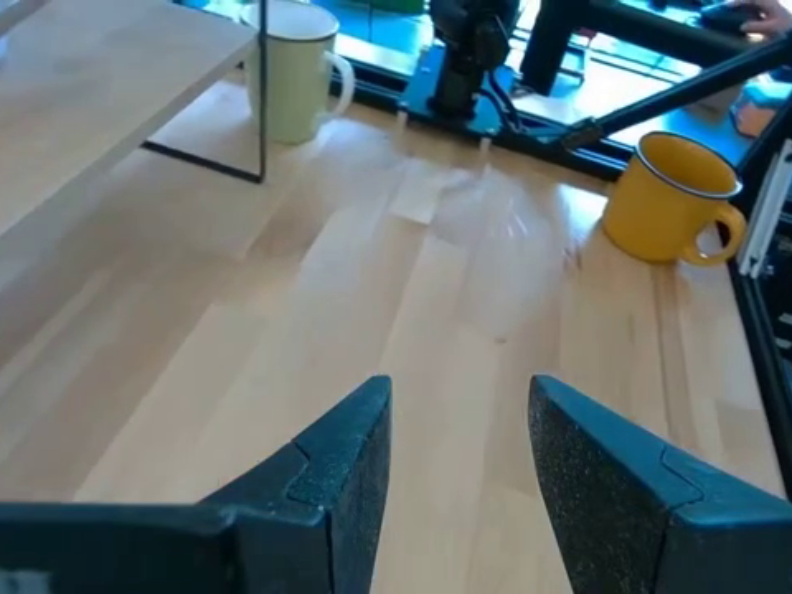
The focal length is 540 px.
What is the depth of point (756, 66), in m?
0.545
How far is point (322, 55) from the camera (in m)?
0.524
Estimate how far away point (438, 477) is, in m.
0.368
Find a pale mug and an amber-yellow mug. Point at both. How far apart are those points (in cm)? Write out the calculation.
Pale mug: pixel (302, 47), depth: about 50.6 cm
Amber-yellow mug: pixel (677, 188), depth: about 51.0 cm
Offset in the image plane: about 38.3 cm
Depth offset = 51.0 - 50.6 = 0.4 cm
Distance = sqrt(offset in the image plane^2 + depth offset^2) = sqrt(38.3^2 + 0.4^2) = 38.3 cm
